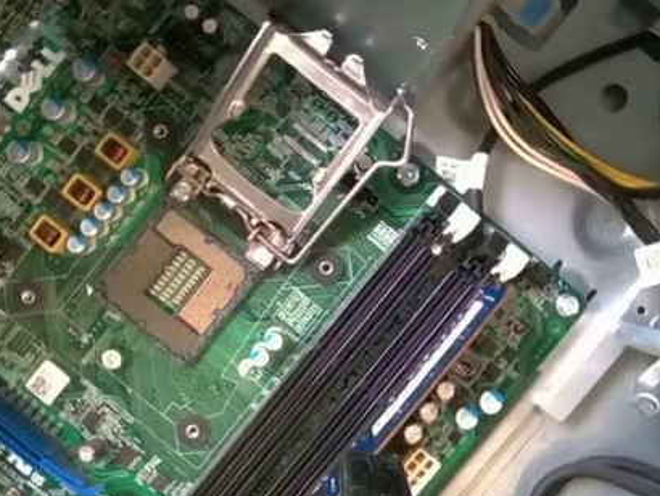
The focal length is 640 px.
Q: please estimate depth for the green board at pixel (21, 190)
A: Roughly 8.9 in.
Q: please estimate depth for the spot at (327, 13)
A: Roughly 7.4 in.
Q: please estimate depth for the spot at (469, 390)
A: Roughly 8.7 in.
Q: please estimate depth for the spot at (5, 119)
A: Roughly 8.9 in.
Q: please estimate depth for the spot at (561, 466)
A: Roughly 9.4 in.
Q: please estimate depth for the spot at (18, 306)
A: Roughly 8.9 in.
